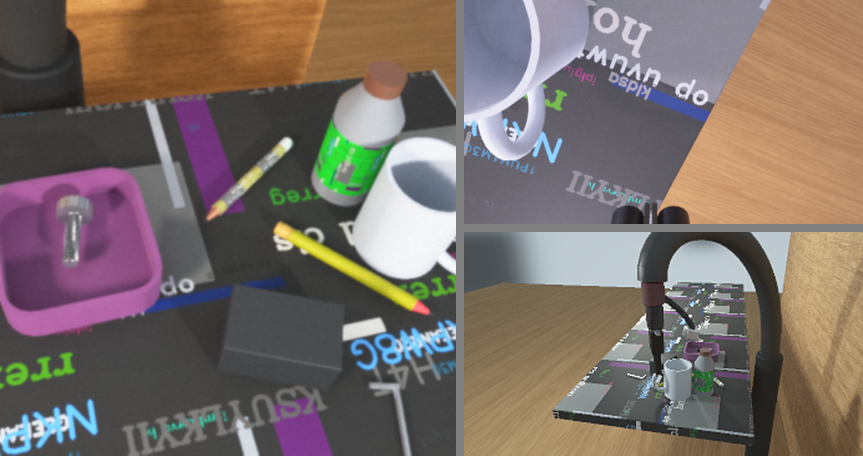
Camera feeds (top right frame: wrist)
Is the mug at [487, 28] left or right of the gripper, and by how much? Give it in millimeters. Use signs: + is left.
+110

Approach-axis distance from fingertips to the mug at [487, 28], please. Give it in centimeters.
10.9

